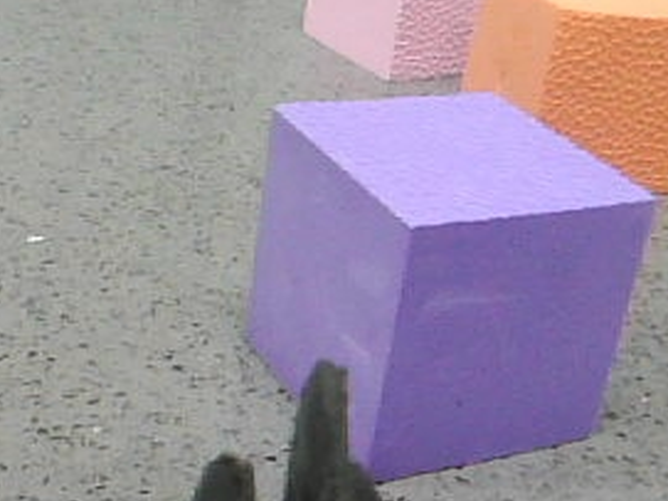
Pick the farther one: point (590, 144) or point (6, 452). point (590, 144)
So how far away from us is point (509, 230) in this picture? 23.0 cm
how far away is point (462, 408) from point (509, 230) 4.0 cm
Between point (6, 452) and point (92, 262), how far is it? 8.3 cm
